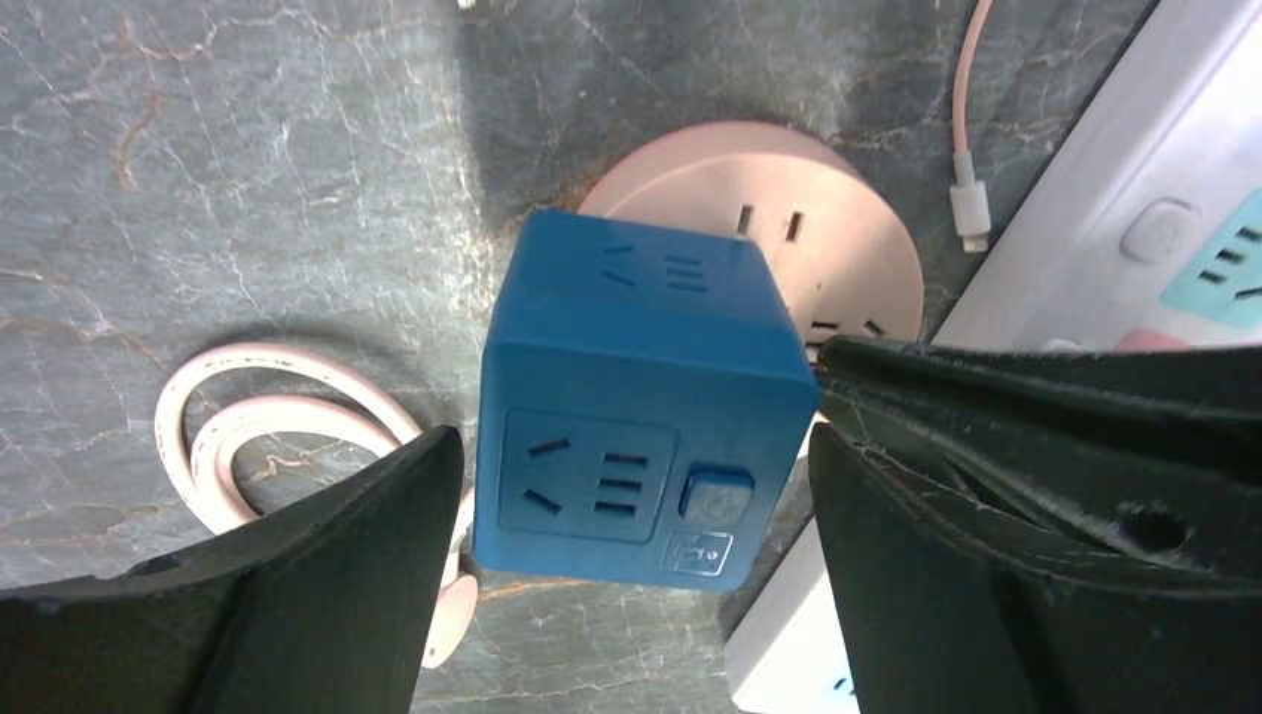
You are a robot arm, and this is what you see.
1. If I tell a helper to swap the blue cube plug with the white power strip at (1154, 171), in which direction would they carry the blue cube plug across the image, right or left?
right
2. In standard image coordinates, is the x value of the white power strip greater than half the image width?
yes
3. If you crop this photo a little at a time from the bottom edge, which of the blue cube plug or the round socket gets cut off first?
the blue cube plug
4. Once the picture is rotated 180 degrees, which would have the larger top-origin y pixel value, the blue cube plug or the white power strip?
the white power strip
